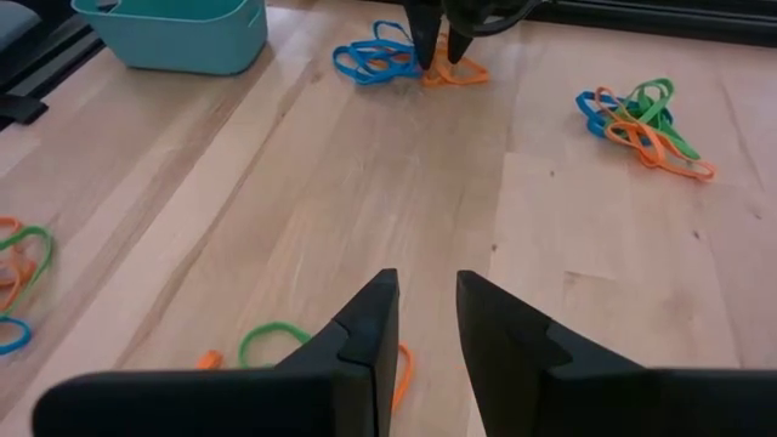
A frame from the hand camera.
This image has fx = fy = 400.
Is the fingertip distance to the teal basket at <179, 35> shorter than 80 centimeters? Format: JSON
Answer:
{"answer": true}
